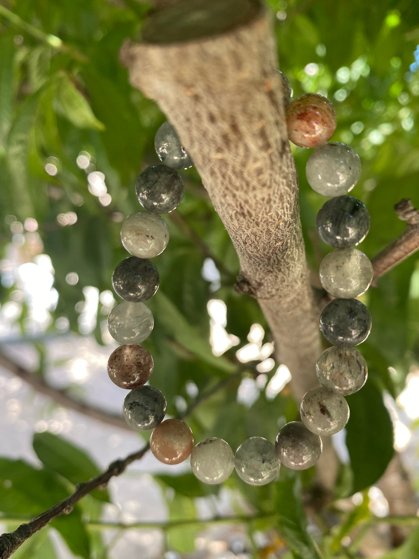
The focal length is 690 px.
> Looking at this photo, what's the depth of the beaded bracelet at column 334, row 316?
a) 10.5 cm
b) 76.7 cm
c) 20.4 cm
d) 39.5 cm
a) 10.5 cm
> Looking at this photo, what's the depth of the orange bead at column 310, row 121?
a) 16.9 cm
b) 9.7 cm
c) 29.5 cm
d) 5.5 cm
b) 9.7 cm
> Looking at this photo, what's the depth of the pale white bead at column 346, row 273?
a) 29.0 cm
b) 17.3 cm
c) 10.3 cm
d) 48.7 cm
c) 10.3 cm
